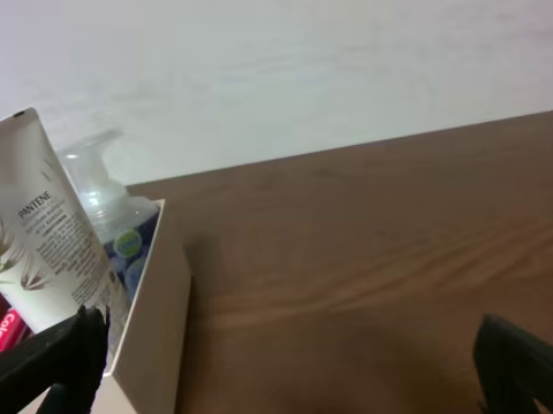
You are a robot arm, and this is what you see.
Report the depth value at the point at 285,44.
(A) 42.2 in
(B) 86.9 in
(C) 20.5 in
(C) 20.5 in
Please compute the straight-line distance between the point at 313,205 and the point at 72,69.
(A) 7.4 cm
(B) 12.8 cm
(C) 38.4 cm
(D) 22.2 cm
(C) 38.4 cm
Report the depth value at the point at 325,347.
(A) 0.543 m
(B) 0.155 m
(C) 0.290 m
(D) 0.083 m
(C) 0.290 m
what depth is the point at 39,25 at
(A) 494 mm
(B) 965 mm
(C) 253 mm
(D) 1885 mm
(A) 494 mm
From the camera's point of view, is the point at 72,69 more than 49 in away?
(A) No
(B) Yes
(A) No
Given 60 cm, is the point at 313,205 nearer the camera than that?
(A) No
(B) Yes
(B) Yes
